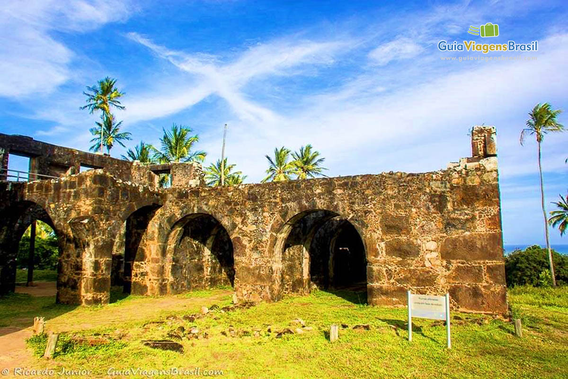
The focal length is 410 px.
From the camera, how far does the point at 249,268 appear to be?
41.9 feet

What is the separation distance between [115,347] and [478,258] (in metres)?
8.41

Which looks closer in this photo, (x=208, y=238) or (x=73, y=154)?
(x=208, y=238)

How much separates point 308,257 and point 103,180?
7.30 meters

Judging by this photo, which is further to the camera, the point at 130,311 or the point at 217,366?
the point at 130,311

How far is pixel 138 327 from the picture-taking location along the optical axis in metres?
9.11

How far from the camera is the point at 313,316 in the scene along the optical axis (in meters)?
10.2

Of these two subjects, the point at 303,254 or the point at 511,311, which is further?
the point at 303,254

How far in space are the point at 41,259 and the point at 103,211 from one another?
17594 millimetres

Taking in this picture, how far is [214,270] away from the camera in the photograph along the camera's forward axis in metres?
16.5

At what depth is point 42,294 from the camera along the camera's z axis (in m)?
15.3

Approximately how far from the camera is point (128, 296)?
1430cm

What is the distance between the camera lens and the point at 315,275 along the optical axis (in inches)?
603

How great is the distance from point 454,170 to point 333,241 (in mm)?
6828

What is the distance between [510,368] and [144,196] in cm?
1144

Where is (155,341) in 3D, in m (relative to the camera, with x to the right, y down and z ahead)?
(-2.44, 2.90, 7.77)

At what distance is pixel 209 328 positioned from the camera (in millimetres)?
8969

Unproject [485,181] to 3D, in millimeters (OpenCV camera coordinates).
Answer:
(5067, -208, 10250)

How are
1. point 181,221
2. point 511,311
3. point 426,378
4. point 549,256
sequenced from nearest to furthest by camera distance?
point 426,378 → point 511,311 → point 181,221 → point 549,256

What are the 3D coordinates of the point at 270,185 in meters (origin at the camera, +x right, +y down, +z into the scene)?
(-0.41, -0.13, 12.78)

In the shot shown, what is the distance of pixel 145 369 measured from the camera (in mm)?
6453

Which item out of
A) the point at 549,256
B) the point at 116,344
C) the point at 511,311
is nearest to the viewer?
the point at 116,344

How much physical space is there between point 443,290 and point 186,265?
9.09 meters
